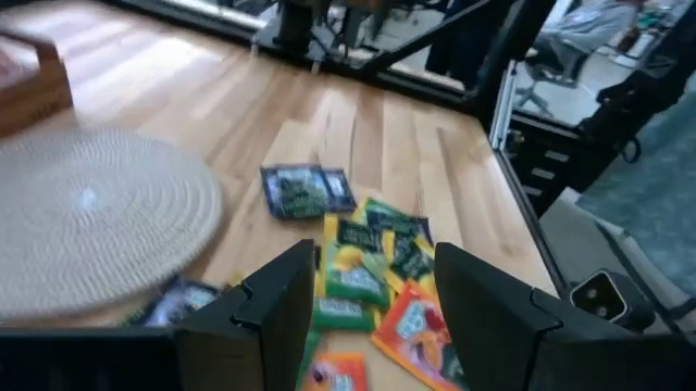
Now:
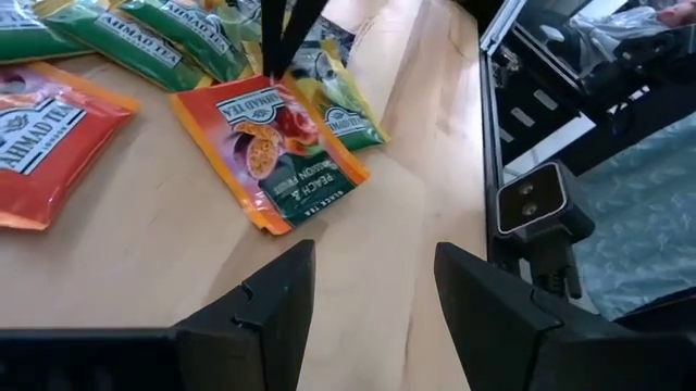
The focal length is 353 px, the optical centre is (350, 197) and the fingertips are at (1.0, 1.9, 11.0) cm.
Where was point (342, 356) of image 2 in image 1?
out of view
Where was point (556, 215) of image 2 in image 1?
[624, 317]
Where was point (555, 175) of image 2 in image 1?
[608, 283]
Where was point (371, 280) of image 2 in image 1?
out of view
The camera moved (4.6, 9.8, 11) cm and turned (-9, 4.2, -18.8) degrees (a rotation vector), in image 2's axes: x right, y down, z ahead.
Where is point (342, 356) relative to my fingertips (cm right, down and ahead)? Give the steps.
Same point in image 1: out of view, so can't triangulate
Estimated depth ≈ 13.0 cm
Right of the camera = (x - centre x) * depth / focal length = (342 - 350) * 13.0 / 353 = -0.3 cm
Down from the camera = (y - centre y) * depth / focal length = (356 - 197) * 13.0 / 353 = 5.9 cm
Offset = (right, down, depth) - fingertips = (-0.3, 5.9, 13.0) - (1.0, 1.9, 11.0) = (-1.3, 4.0, 2.0) cm
Between the fingers? no
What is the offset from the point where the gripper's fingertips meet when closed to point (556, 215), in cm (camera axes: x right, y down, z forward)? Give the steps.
Same point in image 1: (624, 317)
Lens distortion: small
With the camera's turn undone = (624, 317) rotated by (9, -4.2, 18.8) degrees = (533, 323)
Shift in y = 323 - 215 = 108 px
Pixels from centre = 323 - 197 = 126 px
Depth = (focal length * move down - pixels from centre * move ahead) / shift = (353 * 9.8 - 126 * 11) / 108 = (3459.4 - 1386) / 108 = 2073.4 / 108 = 19.2 cm
Right of the camera = (x - centre x) * depth / focal length = (556 - 350) * 19.2 / 353 = 11.2 cm
Down from the camera = (y - centre y) * depth / focal length = (215 - 197) * 19.2 / 353 = 1.0 cm
Offset = (right, down, depth) - fingertips = (11.2, 1.0, 19.2) - (1.0, 1.9, 11.0) = (10.2, -0.9, 8.2) cm
Between the fingers? no
